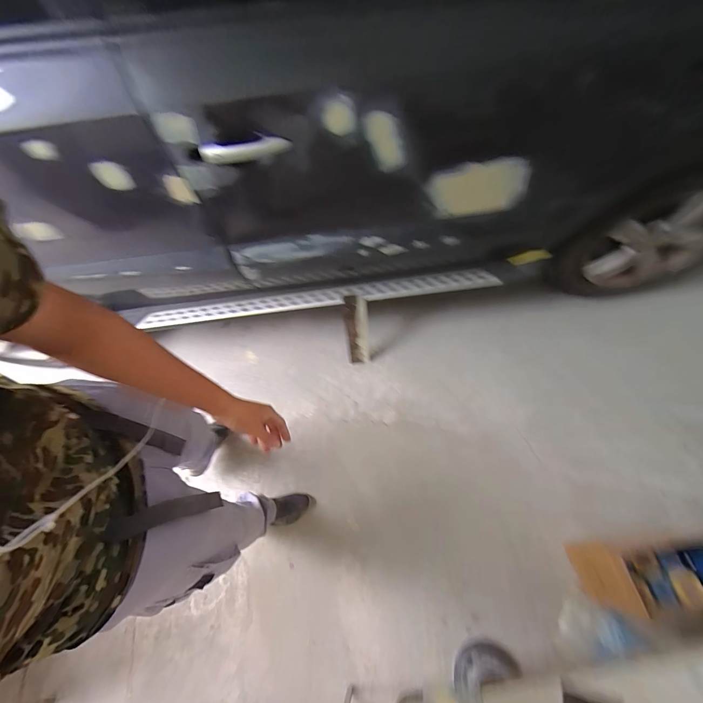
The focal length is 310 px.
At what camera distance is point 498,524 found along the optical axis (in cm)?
106.2

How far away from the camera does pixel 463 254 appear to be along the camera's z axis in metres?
1.120

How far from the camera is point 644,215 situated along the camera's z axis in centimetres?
110.6

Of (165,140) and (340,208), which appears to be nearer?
(165,140)

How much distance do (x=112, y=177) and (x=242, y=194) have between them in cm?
55.4

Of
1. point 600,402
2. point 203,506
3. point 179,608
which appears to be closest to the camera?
point 203,506

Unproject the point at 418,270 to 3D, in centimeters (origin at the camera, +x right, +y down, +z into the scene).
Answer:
(25.4, -30.8, 117.2)

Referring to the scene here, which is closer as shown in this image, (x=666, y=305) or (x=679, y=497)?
(x=679, y=497)

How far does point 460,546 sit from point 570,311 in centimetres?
117.0

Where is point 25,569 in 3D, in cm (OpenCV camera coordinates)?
(-24.0, 16.0, 22.7)

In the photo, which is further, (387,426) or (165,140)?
(387,426)

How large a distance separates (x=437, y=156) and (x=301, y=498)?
52.19 inches

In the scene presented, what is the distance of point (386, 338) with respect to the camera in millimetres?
1498

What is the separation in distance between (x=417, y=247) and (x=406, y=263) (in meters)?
0.134

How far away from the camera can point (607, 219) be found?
3.394 ft

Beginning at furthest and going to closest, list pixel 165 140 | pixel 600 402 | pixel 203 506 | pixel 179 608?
1. pixel 600 402
2. pixel 179 608
3. pixel 165 140
4. pixel 203 506

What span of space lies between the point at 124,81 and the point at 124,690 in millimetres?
1712

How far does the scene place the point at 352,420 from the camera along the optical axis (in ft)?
4.296

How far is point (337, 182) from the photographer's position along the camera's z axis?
3.266 feet

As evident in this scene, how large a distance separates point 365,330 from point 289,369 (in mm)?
408

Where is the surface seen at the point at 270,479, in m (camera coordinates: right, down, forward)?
(-0.328, 0.515, 1.248)

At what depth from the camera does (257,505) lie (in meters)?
1.047

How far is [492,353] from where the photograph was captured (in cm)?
138.6
